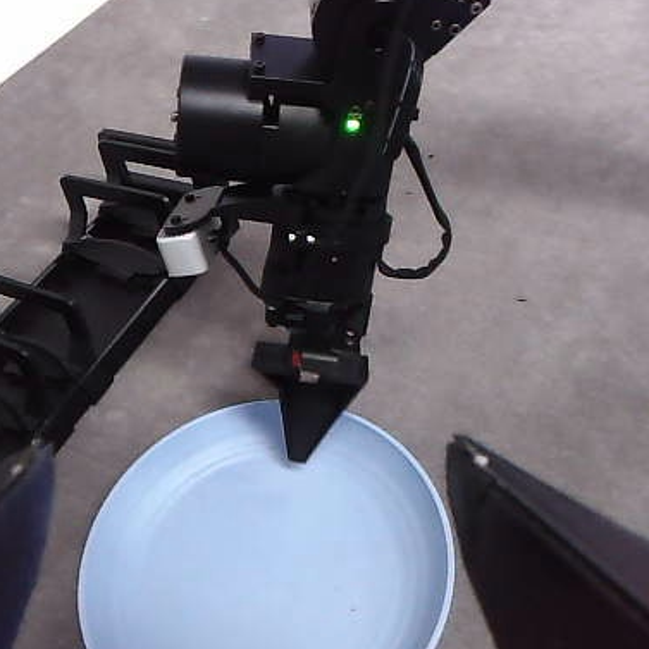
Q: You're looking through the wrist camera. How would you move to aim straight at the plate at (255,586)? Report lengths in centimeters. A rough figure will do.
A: right 0cm; down 22cm
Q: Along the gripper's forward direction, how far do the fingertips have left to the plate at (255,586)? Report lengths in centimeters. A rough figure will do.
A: approx. 23cm
